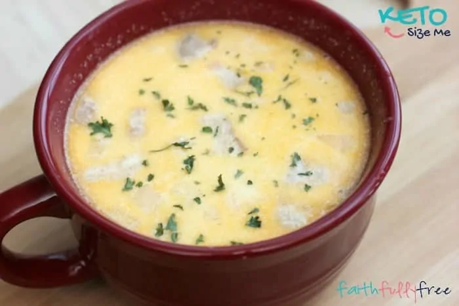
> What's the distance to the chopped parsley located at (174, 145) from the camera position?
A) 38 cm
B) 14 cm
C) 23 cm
A) 38 cm
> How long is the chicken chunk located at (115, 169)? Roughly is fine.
2 cm
